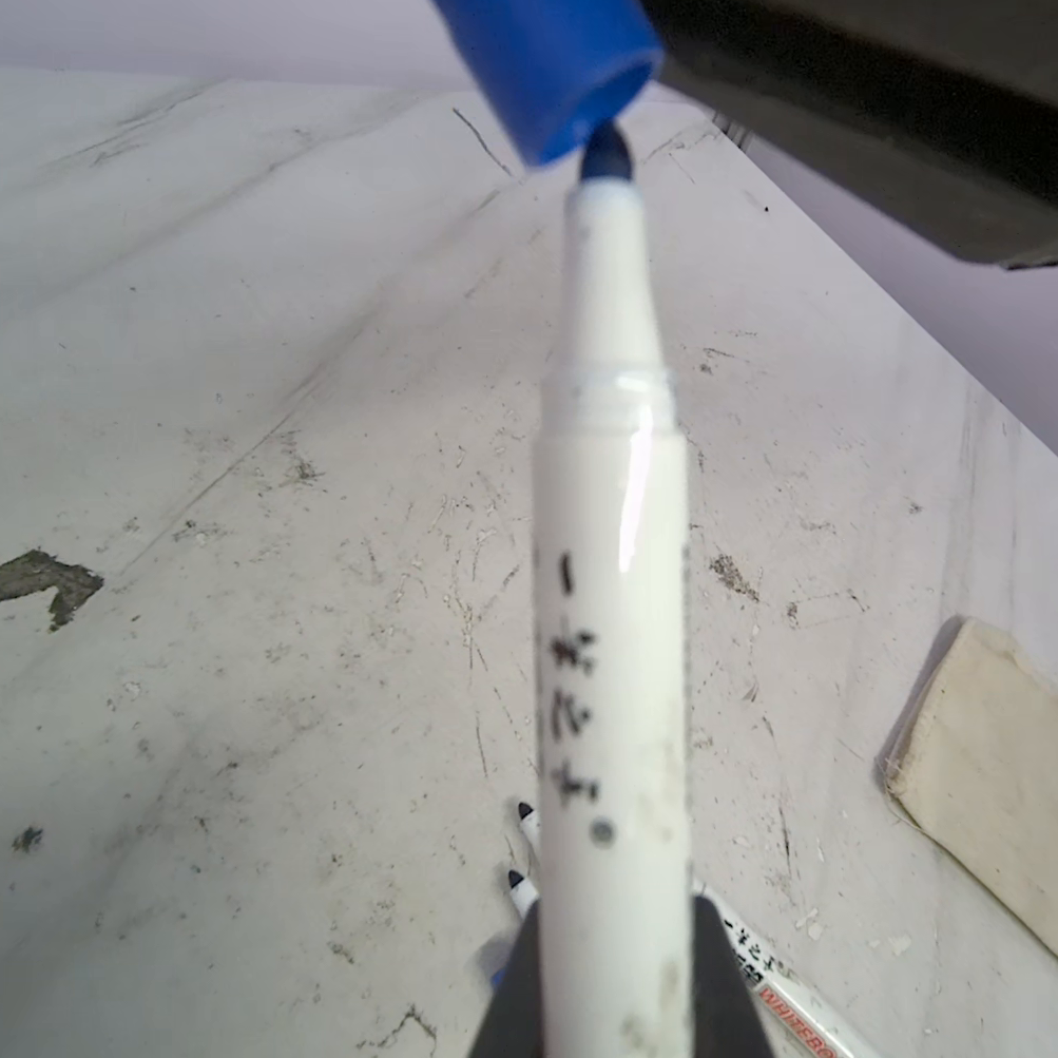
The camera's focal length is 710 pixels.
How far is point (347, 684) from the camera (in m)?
0.235
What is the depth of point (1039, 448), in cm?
52.8
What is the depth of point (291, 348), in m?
0.308
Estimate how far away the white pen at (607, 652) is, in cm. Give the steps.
Physical span ≈ 1.3 cm
Edge pixels: (536, 653), (684, 652)
Span in pixels = √((684 - 536)² + (653 - 652)²) = 148 px
Depth = focal length × physical span / span in pixels = 710 × 1.3 / 148 = 6.2 cm
